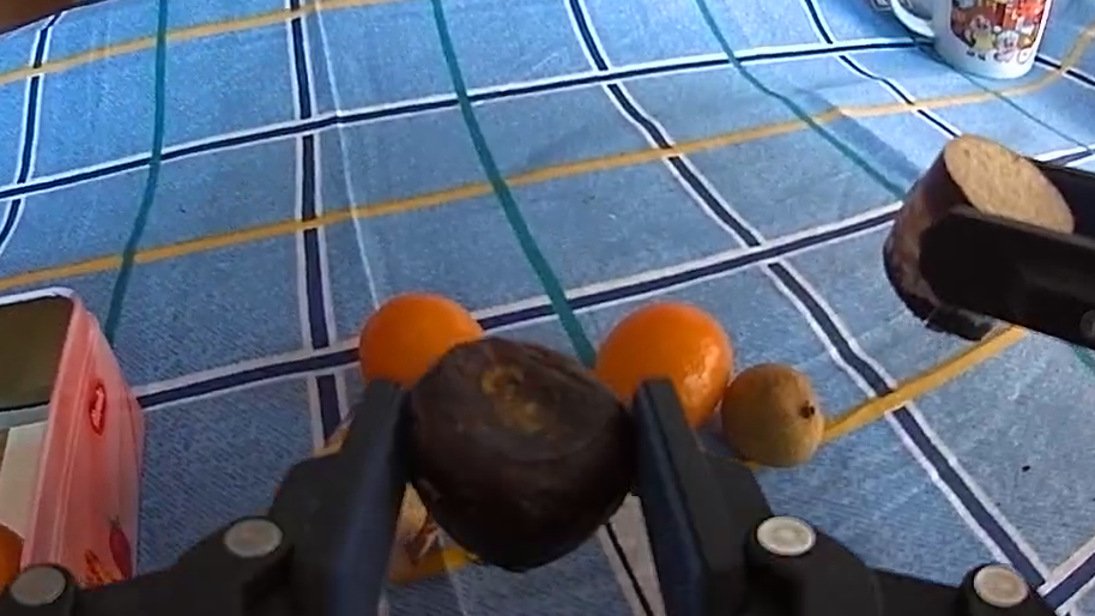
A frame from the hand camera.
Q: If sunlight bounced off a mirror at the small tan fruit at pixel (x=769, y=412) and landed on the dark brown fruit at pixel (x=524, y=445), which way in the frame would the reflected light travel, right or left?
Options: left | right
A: left
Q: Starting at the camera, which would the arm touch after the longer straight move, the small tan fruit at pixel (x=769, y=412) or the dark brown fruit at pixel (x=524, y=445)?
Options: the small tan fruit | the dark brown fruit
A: the small tan fruit
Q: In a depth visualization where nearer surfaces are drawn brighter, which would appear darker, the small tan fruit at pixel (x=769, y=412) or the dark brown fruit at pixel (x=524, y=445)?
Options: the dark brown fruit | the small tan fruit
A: the small tan fruit
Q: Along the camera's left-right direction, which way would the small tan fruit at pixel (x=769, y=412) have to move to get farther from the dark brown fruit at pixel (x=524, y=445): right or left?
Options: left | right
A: right
